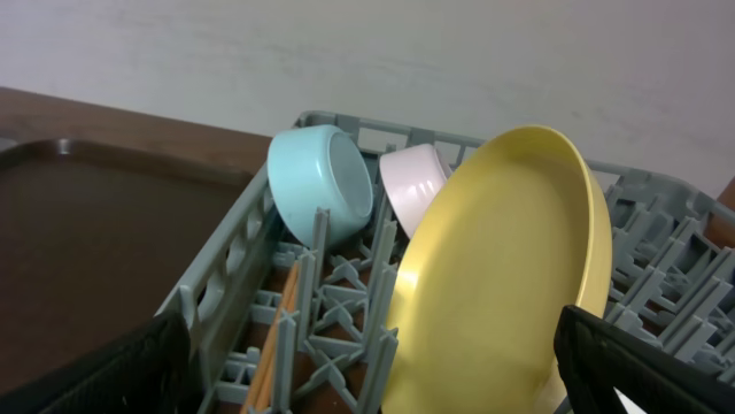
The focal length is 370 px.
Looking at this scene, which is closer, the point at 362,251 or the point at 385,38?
the point at 362,251

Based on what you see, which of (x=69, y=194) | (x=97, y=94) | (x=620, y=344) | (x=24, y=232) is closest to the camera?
(x=620, y=344)

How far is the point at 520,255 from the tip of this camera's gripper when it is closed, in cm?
14.3

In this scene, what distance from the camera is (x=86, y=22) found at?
1.790 ft

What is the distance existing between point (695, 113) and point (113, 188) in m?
0.795

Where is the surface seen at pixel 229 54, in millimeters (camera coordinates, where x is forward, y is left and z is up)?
(554, 202, 225)

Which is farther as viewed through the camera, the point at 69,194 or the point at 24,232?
the point at 69,194

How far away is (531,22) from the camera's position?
50.9 cm

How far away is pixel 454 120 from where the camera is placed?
0.580 meters

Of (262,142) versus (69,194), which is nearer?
(69,194)

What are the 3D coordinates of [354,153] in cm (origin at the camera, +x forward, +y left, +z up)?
(35.9, 0.9, 5.0)

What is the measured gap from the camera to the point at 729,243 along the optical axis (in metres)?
0.398

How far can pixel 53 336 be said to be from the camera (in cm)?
25.6

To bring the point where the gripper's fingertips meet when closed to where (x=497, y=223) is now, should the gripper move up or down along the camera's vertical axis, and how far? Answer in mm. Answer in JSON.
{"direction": "up", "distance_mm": 23}

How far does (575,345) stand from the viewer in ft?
0.284

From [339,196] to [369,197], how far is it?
6.0cm

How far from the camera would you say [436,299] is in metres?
0.270

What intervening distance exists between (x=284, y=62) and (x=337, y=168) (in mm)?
317

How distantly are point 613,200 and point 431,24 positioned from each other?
1.114 ft

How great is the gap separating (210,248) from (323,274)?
0.143m

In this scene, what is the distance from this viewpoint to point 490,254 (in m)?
0.234

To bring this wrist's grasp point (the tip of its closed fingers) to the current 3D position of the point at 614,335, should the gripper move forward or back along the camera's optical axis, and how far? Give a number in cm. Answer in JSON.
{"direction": "back", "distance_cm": 1.9}

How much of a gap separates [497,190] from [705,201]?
363 mm

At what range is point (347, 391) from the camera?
245mm

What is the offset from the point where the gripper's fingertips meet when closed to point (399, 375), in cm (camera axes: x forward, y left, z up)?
(15.6, -2.4, -8.0)

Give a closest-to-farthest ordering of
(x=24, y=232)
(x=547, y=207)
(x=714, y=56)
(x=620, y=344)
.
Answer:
(x=620, y=344) < (x=547, y=207) < (x=24, y=232) < (x=714, y=56)

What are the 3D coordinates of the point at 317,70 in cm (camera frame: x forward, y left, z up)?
(55.6, 7.0, 20.1)
